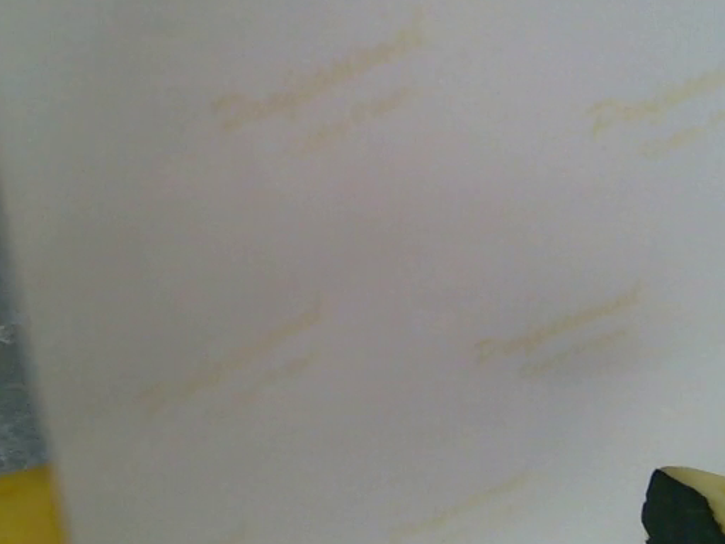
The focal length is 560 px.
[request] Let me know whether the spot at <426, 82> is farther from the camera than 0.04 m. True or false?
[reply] true
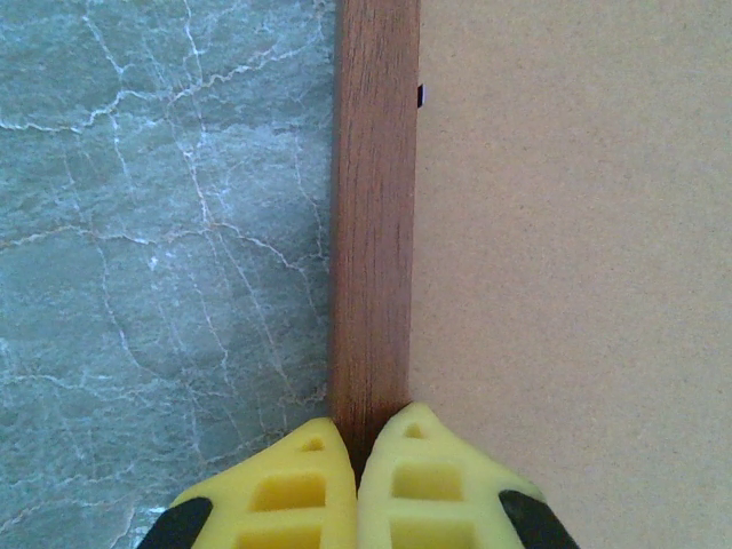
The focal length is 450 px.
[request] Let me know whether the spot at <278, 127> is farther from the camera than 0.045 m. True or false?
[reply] true
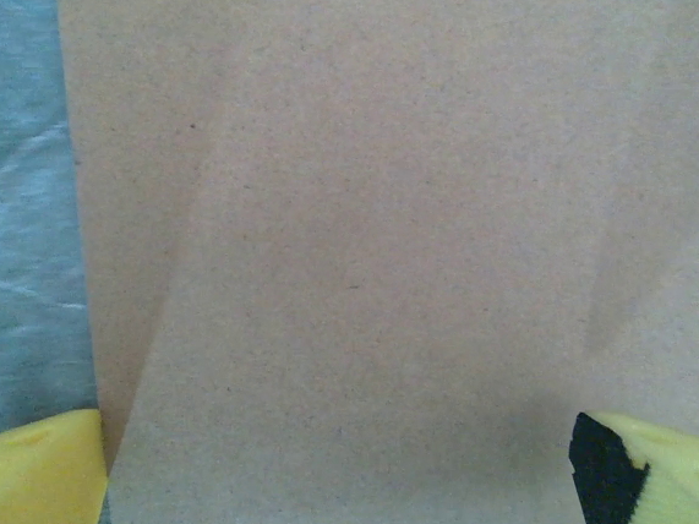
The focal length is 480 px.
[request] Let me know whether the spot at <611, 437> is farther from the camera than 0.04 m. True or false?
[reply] true
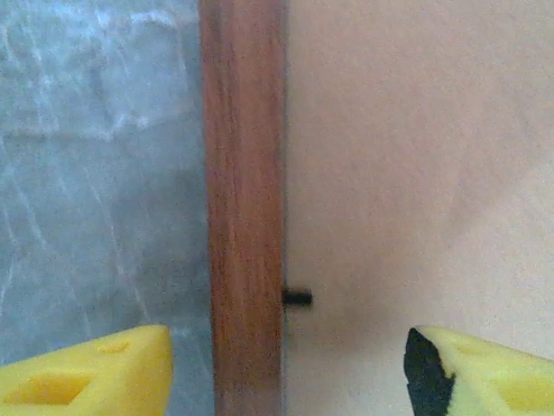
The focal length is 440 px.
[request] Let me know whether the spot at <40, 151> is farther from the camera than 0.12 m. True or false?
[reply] false
